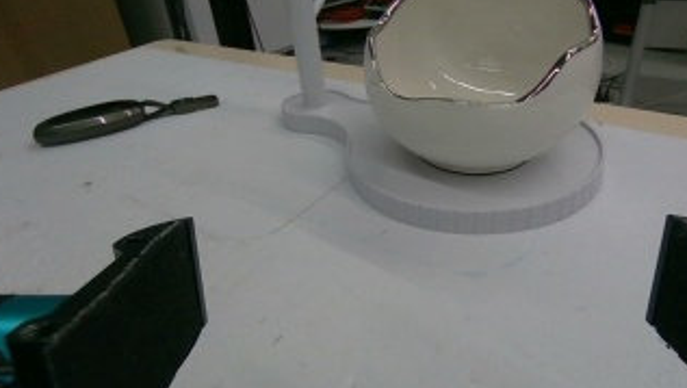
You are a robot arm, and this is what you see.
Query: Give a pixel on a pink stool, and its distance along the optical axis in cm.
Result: I don't see the pink stool anywhere in the frame.
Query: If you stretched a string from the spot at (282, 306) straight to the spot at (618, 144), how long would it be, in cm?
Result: 25.0 cm
